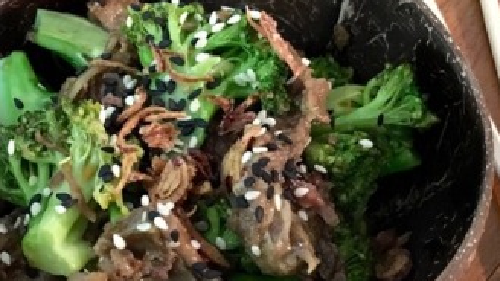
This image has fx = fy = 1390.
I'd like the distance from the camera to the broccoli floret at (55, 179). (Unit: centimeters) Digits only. 30.7
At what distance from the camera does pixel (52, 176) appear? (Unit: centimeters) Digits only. 31.0
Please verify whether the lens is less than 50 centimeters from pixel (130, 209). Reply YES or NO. YES
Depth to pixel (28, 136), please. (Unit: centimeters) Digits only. 31.3
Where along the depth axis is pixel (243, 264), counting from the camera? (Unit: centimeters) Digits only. 31.0
